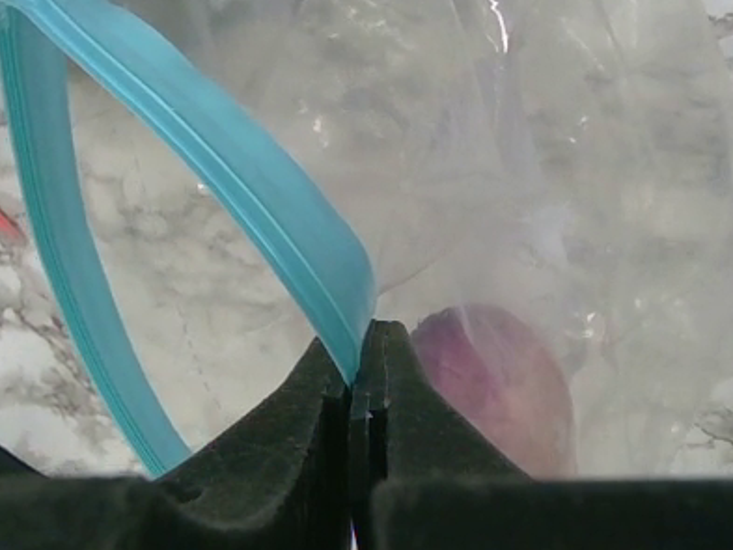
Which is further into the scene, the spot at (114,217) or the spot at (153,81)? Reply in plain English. Of the spot at (114,217) and the spot at (153,81), the more remote from the camera is the spot at (114,217).
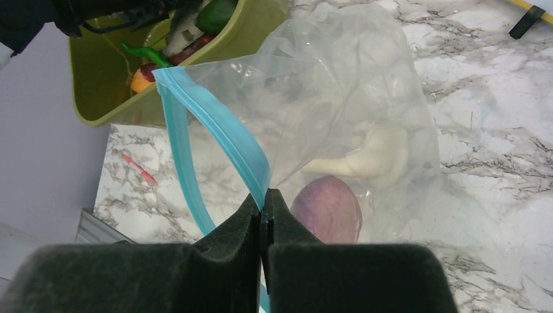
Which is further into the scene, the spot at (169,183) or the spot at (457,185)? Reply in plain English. Of the spot at (169,183) and the spot at (457,185), the more remote from the camera is the spot at (169,183).
